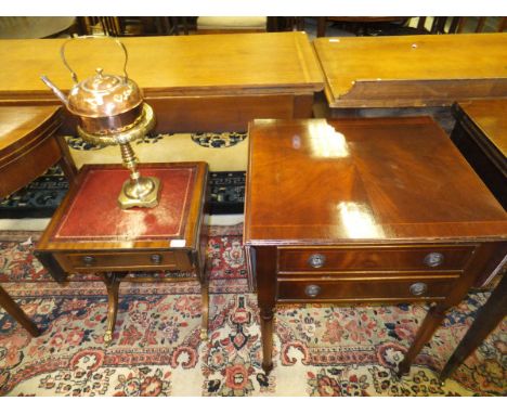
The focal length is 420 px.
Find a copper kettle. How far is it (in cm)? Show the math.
Position in the image: (102, 98)
Edge pixels: (41, 76), (139, 120)
Size in the image = √((139 - 41)² + (120 - 76)²) = 107 px
True size ≈ 25.2 cm
Depth = focal length × true size / size in the image = 420 × 25.2 / 107 = 98.9 cm
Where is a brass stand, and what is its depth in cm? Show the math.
Position in the image: (135, 182)
Edge pixels: (124, 130), (142, 206)
Size in the image = √((142 - 124)² + (206 - 130)²) = 78 px
True size ≈ 22.0 cm
Depth = focal length × true size / size in the image = 420 × 22.0 / 78 = 118.5 cm
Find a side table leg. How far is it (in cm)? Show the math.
Position in the image: (112, 303)
Edge pixels: (108, 345), (113, 273)
Size in the image = √((113 - 108)² + (345 - 273)²) = 72 px
True size ≈ 24.6 cm
Depth = focal length × true size / size in the image = 420 × 24.6 / 72 = 143.5 cm
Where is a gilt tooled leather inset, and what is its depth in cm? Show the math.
Position in the image: (131, 221)
Edge pixels: (61, 220), (191, 195)
Size in the image = √((191 - 61)² + (220 - 195)²) = 132 px
True size ≈ 36.9 cm
Depth = focal length × true size / size in the image = 420 × 36.9 / 132 = 117.4 cm
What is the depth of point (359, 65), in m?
1.31
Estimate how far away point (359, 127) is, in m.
1.13
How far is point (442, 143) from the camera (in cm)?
107.3
